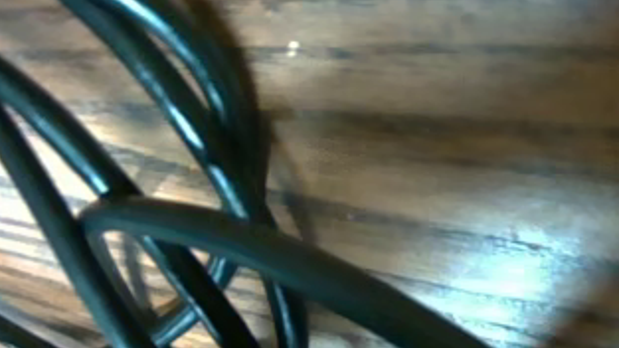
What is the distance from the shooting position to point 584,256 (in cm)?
7.3

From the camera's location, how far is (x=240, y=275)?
101 mm

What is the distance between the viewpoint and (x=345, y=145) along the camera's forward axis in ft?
0.263

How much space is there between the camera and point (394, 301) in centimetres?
6.4

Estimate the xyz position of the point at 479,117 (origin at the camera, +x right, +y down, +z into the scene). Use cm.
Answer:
(1.9, -0.6, 7.0)

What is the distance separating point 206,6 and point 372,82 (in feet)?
0.073

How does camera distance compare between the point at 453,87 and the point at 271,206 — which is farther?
the point at 271,206

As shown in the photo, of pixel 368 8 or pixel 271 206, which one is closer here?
pixel 368 8

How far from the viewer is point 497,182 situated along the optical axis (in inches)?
2.88

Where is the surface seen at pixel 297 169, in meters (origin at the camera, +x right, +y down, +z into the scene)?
(-0.001, -0.001, 0.085)

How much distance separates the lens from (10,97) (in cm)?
8.1

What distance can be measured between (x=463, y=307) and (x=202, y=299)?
0.114ft

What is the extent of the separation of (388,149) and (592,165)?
23mm

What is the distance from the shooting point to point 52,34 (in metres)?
0.093

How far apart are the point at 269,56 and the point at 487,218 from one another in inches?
1.28

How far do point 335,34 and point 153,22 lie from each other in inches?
0.85

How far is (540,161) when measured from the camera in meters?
0.069

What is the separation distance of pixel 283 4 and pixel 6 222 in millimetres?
77

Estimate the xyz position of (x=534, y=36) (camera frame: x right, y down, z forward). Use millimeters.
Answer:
(23, -14, 63)

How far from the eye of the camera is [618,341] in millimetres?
76

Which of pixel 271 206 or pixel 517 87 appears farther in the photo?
pixel 271 206
